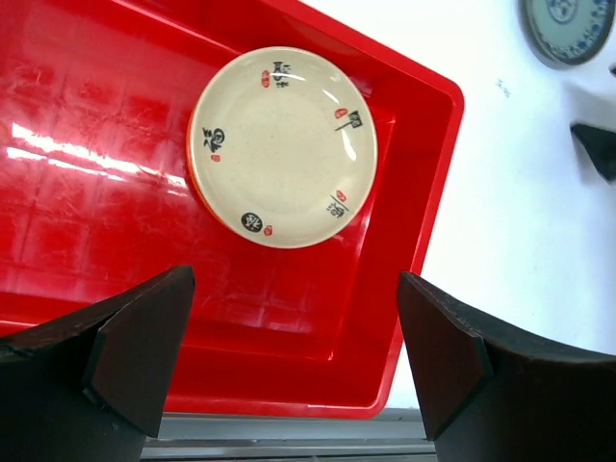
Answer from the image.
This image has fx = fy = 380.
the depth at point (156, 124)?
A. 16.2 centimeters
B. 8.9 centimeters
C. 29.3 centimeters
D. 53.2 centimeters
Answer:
C.
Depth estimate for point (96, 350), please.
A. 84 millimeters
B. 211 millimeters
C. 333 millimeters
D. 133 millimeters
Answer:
A.
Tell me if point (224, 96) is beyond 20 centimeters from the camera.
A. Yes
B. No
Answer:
A.
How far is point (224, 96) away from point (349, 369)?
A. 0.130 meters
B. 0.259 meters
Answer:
B.
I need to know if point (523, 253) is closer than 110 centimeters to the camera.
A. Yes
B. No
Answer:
A.
